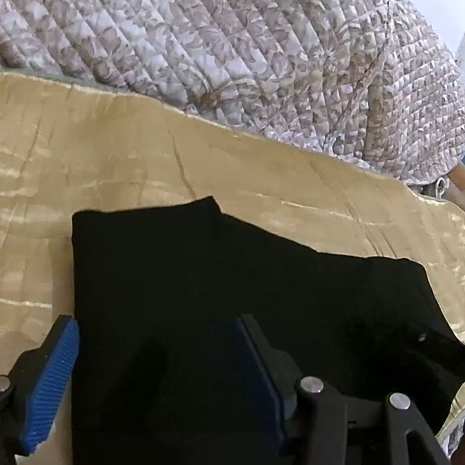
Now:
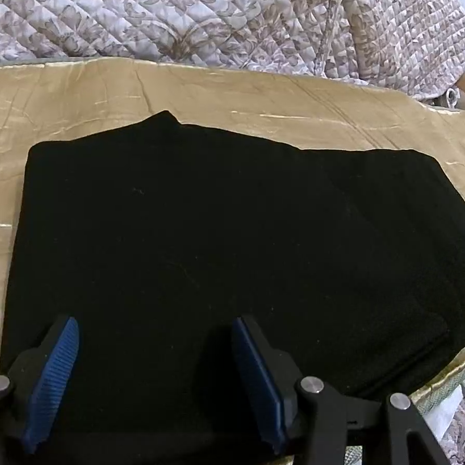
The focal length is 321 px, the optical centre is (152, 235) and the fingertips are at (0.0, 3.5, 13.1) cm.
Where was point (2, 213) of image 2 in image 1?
[39, 287]
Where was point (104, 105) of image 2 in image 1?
[139, 163]
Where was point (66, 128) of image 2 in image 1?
[99, 183]
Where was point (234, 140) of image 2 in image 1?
[266, 240]
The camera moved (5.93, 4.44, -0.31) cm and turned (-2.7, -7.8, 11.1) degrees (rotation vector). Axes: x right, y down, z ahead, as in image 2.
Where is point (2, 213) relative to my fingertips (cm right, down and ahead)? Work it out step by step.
In image 1: (39, 287)
Lens distortion: too large to triangulate
Depth ≈ 18.5 cm
Right of the camera ≈ -9.4 cm
Down from the camera ≈ -1.4 cm
Offset = (right, down, depth) − fingertips = (-9.4, -1.4, 18.5) − (0.0, 3.5, 13.1) = (-9.4, -4.9, 5.4) cm
Would closing now pinch that exact spot? no
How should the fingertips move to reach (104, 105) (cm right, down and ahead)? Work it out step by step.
In image 1: (139, 163)
Lens distortion: noticeable, but triangulation still works here
Without the rotation = (139, 163) rotated by (2.7, 7.8, -11.1) degrees = (167, 147)
Disparity in x = 167 − 104 = 63 px
Pixels from centre = 167 − 152 = 15 px
Depth = (focal length × move right − pixels from centre × move ahead) ÷ disparity = (321 × 5.93 − 15 × (-0.31)) ÷ 63 = (1903.53 − (-4.65)) ÷ 63 = 1908.18 ÷ 63 = 30.3 cm
Right of the camera ≈ -4.8 cm
Down from the camera ≈ -13.1 cm
Offset = (right, down, depth) − fingertips = (-4.8, -13.1, 30.3) − (0.0, 3.5, 13.1) = (-4.8, -16.6, 17.2) cm
Would closing now pinch that exact spot? no
